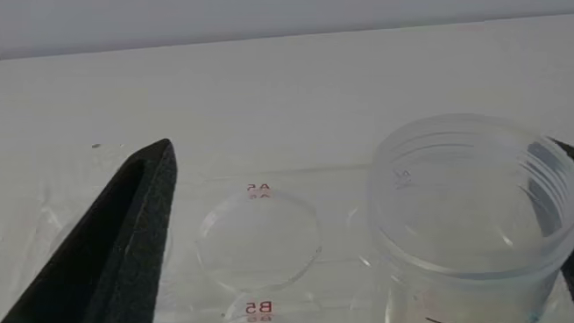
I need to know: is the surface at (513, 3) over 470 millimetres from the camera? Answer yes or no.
no
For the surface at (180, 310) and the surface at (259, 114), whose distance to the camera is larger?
the surface at (259, 114)
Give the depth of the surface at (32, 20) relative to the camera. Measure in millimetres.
320 millimetres
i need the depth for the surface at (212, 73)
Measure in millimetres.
310 millimetres
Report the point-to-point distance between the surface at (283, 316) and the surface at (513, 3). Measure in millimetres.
228 millimetres
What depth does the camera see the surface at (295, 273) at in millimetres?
218 millimetres
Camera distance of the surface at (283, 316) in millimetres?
206 millimetres
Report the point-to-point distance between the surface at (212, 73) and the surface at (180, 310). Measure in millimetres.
143 millimetres
